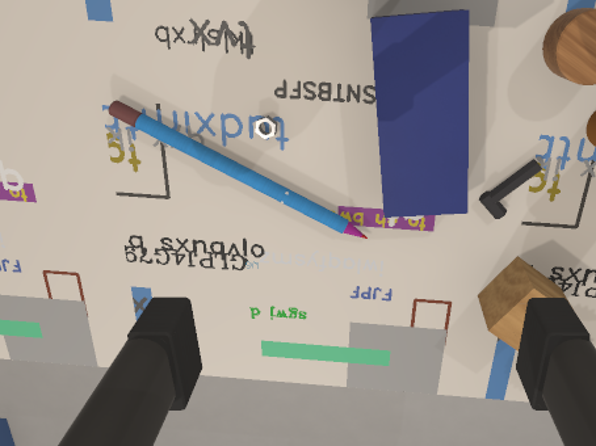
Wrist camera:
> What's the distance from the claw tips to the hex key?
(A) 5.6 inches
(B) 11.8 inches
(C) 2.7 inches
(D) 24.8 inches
(A) 5.6 inches
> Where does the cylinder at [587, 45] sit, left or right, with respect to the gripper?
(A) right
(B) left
(A) right
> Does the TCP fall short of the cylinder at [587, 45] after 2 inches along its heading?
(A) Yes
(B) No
(A) Yes
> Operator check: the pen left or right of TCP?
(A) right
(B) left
(B) left
